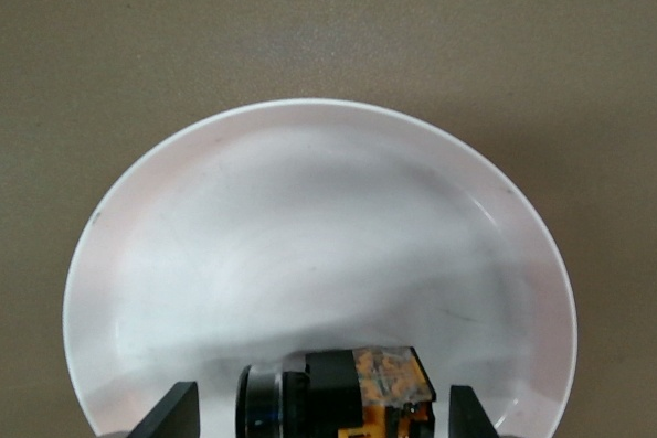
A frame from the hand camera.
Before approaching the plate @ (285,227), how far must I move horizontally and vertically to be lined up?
Left by 1.6 cm; up by 6.4 cm
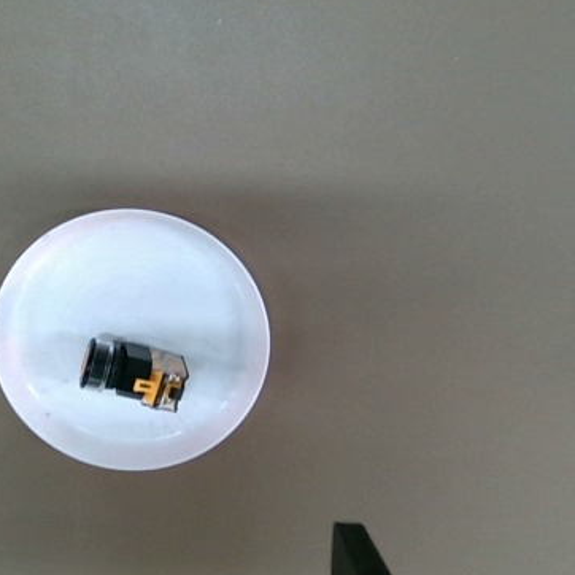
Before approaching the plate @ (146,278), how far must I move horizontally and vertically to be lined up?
Left by 2.1 cm; up by 5.4 cm
